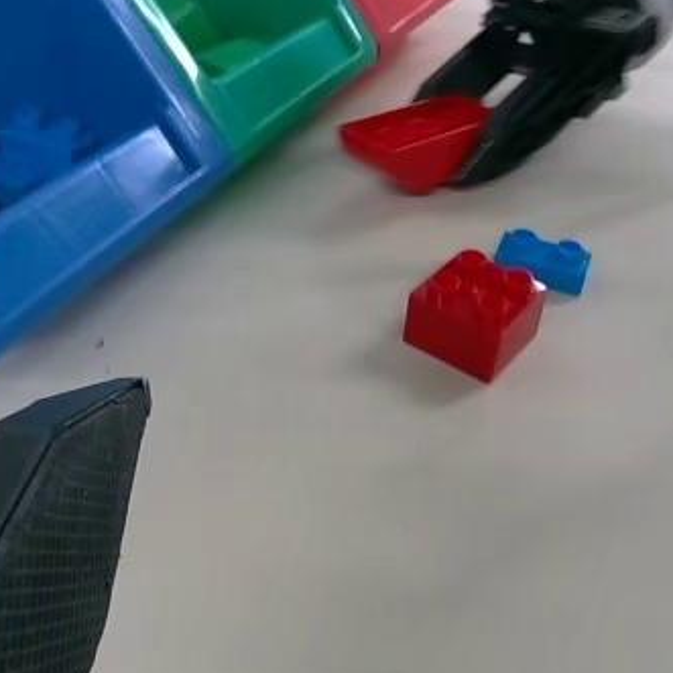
Tell me the distance from the viewpoint to the green block at pixel <216, 11>.
=> 14.9 in
Find the depth of the small blue block at pixel <560, 265>.
=> 10.5 in
Measure the width of the red block at pixel <474, 316> from the image.
=> 1.4 in
What's the z-distance of the red block at pixel <474, 316> from the camera?
=> 9.0 in
